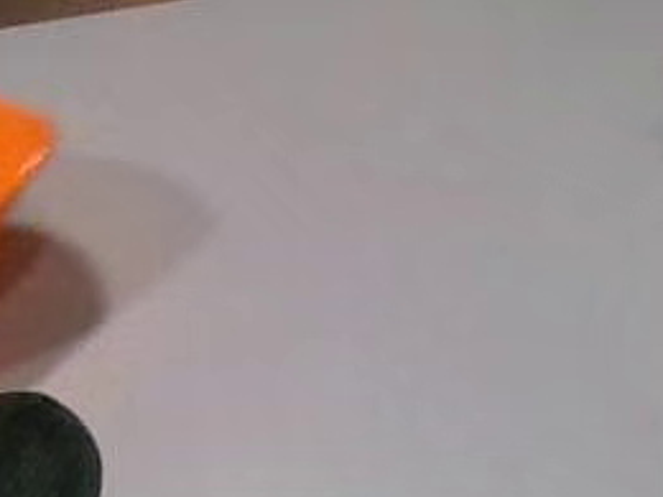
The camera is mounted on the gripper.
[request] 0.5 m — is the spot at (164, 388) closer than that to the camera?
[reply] Yes
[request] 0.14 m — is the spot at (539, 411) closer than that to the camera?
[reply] No
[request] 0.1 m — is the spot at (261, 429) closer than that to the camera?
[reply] No
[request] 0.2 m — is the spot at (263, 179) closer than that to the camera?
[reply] No
